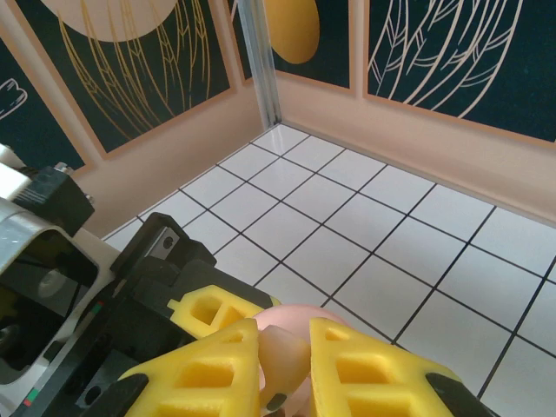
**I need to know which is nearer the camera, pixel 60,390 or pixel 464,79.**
Pixel 60,390 is closest.

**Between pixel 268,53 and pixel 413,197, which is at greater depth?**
Pixel 268,53, it's more distant.

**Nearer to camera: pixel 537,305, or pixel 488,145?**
Pixel 537,305 is in front.

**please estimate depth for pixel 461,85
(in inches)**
Close to 20.3 inches.

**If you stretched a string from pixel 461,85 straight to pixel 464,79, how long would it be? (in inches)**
Looks like 0.4 inches.

